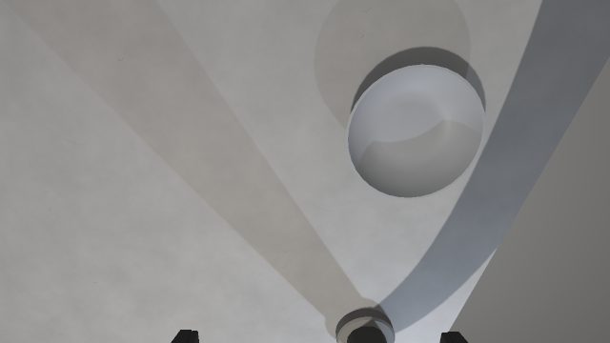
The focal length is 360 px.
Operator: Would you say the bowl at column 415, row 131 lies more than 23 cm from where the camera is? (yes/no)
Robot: Yes
